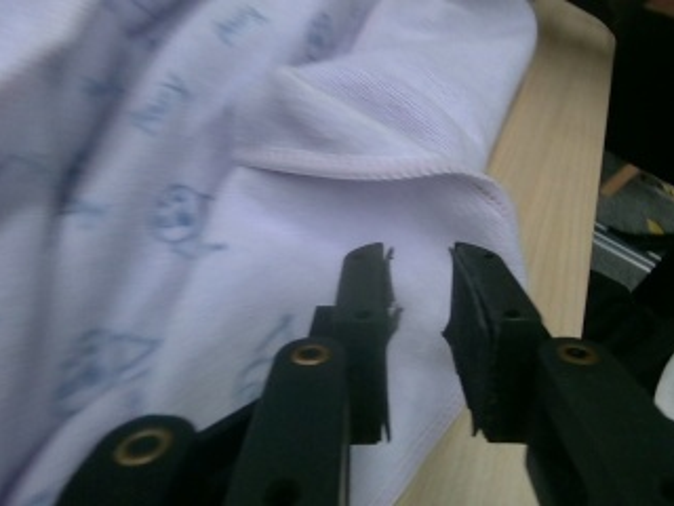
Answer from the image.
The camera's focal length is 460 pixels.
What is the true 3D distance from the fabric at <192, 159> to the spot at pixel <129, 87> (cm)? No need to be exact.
approx 4 centimeters
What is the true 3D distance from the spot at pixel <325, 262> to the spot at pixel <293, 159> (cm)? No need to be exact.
approx 4 centimeters
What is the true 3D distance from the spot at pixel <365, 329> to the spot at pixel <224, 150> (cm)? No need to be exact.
approx 12 centimeters
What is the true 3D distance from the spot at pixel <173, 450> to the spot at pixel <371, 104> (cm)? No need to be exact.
approx 14 centimeters
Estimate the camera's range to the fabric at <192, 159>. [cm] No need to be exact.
It's 17 centimeters away.
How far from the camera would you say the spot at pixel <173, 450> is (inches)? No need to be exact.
2 inches or so.
